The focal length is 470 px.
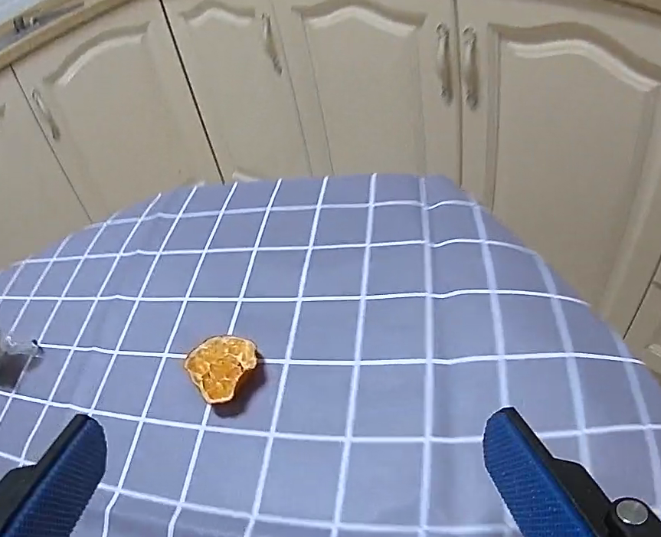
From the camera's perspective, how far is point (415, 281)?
0.804 ft

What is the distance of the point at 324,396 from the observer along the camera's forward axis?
20.7 cm

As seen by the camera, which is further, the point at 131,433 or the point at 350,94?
the point at 350,94

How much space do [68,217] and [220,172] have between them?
0.523m

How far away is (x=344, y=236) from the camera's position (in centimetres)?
27.9

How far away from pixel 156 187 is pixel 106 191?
16.7cm

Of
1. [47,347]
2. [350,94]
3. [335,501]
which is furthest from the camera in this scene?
[350,94]

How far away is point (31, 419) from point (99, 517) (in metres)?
0.082

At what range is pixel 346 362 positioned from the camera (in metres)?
0.218

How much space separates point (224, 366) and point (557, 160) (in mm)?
687

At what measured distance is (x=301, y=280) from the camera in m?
0.260

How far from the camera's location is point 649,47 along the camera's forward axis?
47.7cm

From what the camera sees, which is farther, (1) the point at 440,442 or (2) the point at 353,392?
(2) the point at 353,392

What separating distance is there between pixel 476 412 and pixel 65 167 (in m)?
1.155

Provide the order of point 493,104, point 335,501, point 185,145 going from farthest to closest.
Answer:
point 185,145 → point 493,104 → point 335,501

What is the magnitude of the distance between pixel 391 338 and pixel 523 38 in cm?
59.4

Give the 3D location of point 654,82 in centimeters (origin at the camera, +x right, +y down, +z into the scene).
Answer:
(45.3, -25.8, 50.4)

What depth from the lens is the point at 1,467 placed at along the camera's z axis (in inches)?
7.67

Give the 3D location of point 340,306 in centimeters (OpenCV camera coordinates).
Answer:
(0.5, 1.9, 24.2)

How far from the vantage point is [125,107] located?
3.636ft

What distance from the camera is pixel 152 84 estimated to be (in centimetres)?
114.4

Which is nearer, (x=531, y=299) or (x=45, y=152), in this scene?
(x=531, y=299)

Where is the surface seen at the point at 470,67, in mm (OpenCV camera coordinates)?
(231, -325, 698)
